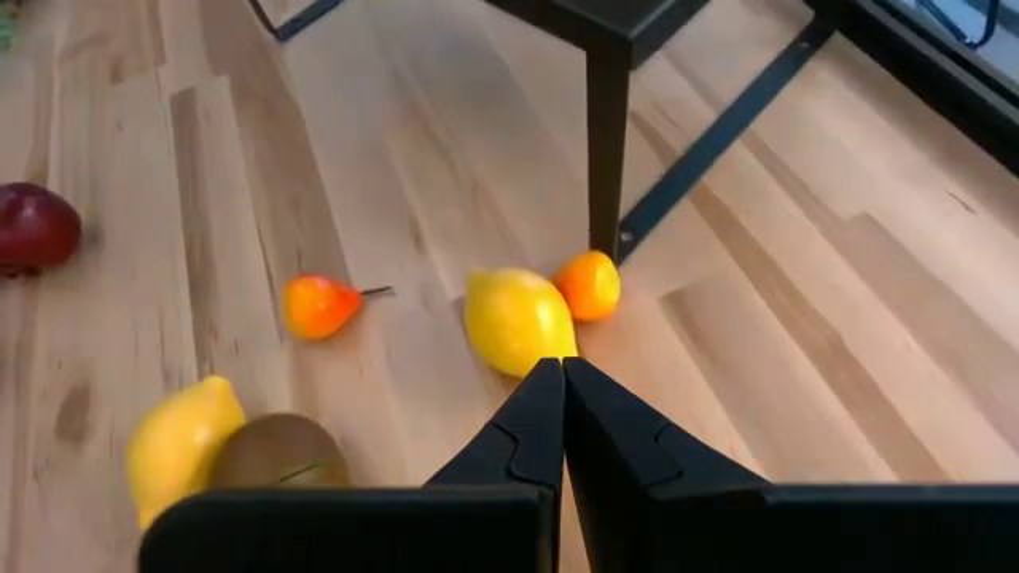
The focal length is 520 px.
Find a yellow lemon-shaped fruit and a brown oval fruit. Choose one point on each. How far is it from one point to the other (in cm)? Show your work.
Yellow lemon-shaped fruit: at (518, 319), depth ≈ 21.0 cm
Brown oval fruit: at (281, 452), depth ≈ 19.6 cm
Offset in the image plane ≈ 10.3 cm
Depth offset = 21.0 - 19.6 = 1.4 cm
Distance = √(offset in the image plane² + depth offset²) = √(10.3² + 1.4²) = 10.4 cm
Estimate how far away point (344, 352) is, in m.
0.255
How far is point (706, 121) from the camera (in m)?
0.289
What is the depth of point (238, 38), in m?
0.388
